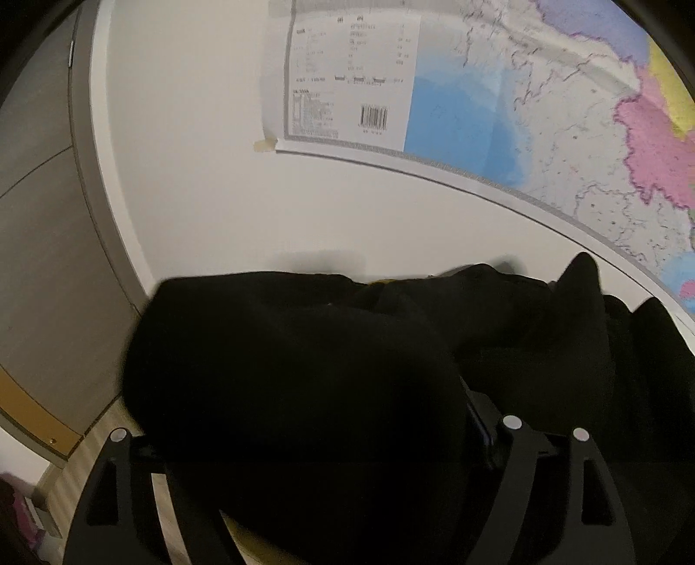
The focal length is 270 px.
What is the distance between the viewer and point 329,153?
9.44 inches

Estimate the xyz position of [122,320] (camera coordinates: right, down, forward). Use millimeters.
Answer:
(-836, 81, 724)

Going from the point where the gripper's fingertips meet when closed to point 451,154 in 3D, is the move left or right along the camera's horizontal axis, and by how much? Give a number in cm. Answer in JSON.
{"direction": "right", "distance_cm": 8.6}

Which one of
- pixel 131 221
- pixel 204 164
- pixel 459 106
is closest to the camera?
pixel 459 106

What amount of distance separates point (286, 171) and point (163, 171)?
0.348m

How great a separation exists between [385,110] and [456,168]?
7.9cm

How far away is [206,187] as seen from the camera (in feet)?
1.202

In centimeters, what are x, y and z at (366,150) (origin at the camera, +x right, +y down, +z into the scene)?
(1.7, -13.8, 22.1)

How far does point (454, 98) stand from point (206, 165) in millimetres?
357

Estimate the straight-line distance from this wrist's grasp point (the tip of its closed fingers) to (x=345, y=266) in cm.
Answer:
20.8

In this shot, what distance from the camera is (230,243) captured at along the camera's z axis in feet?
1.370

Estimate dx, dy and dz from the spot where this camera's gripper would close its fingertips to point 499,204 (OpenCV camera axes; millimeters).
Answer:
(130, -115, 61)

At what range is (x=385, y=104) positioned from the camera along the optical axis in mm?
183

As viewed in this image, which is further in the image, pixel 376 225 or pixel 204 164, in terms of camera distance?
pixel 204 164

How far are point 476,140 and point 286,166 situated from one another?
0.205 metres

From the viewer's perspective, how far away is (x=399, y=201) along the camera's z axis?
9.42 inches

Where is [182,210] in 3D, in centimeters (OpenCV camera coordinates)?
(-33.3, -17.8, 44.2)

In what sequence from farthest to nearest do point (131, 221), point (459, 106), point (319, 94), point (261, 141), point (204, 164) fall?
point (131, 221) → point (204, 164) → point (261, 141) → point (319, 94) → point (459, 106)

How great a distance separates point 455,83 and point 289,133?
176 millimetres

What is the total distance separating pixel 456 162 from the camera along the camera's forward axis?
0.619ft

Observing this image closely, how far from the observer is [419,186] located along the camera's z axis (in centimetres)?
21.9

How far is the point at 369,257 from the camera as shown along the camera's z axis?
29.7cm

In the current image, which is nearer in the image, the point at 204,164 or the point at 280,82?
the point at 280,82

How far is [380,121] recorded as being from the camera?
0.645 feet

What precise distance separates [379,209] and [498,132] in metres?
0.139

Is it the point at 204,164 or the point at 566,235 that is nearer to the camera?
the point at 566,235
